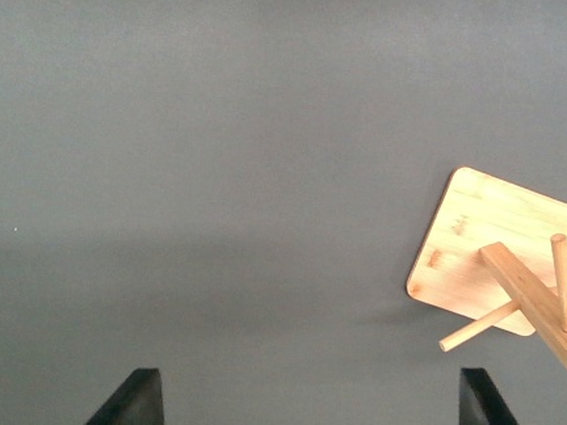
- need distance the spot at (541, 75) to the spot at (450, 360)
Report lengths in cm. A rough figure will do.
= 34
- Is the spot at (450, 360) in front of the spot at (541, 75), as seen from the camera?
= No
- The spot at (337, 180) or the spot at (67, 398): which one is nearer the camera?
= spot at (337, 180)
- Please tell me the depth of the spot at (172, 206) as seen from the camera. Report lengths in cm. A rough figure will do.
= 59
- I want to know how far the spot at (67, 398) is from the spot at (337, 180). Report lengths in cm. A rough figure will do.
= 43
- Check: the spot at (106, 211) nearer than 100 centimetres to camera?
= Yes
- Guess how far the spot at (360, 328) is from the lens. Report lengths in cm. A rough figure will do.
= 60
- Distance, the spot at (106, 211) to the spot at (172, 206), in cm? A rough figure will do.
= 8
